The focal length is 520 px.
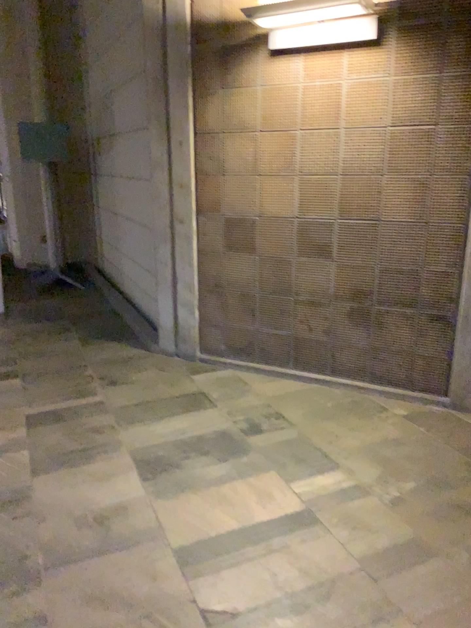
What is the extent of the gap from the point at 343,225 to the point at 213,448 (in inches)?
58.5

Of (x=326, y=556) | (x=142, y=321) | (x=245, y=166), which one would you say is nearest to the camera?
(x=326, y=556)

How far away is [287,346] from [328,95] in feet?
5.08

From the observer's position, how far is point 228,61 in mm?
3150

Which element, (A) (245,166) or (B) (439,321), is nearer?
(B) (439,321)

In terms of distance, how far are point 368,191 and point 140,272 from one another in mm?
2417

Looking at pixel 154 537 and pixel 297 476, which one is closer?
pixel 154 537

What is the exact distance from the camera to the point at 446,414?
2973 mm

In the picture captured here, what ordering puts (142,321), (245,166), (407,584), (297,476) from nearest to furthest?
(407,584), (297,476), (245,166), (142,321)

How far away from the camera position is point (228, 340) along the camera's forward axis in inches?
144

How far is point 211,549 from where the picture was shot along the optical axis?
6.39ft

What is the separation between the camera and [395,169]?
114 inches

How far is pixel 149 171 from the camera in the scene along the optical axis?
14.3ft

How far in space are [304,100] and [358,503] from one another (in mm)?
2176

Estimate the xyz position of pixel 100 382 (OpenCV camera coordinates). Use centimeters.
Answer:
(-88, 49, 341)

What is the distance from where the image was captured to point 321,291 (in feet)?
10.7

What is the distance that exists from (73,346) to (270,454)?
208cm

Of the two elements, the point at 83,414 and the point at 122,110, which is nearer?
the point at 83,414

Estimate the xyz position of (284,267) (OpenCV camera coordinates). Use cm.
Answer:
(32, -25, 332)

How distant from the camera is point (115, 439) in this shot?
2.72 m

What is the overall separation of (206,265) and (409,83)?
1648mm

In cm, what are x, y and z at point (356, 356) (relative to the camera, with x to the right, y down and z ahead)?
(76, 30, 326)

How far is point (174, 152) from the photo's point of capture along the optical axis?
11.2 ft
